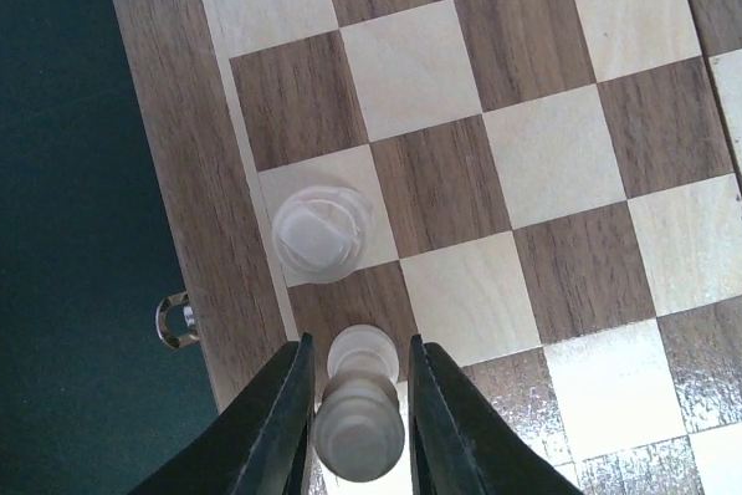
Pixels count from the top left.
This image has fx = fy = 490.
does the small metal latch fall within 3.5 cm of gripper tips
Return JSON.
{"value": false}
